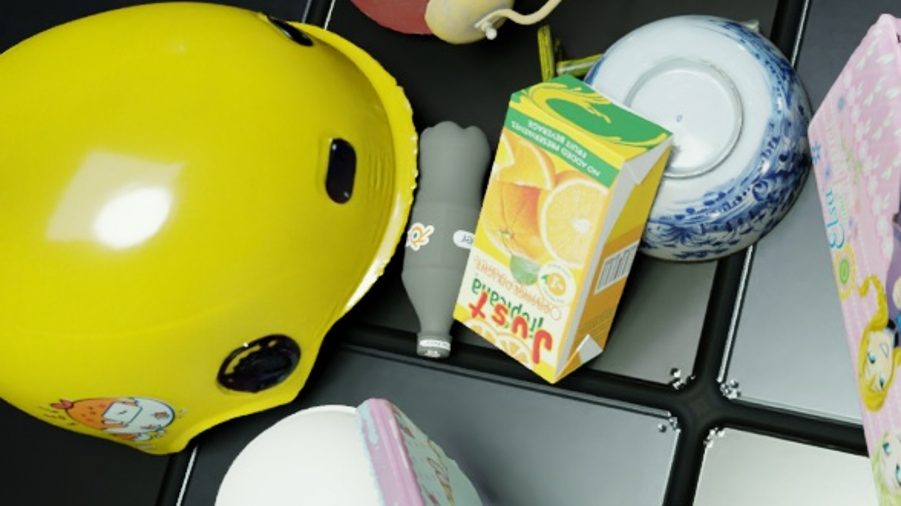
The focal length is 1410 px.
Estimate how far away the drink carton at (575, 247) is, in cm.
60.8
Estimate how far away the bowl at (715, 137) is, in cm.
61.9
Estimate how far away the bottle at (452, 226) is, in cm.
66.0
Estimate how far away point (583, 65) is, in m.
0.651
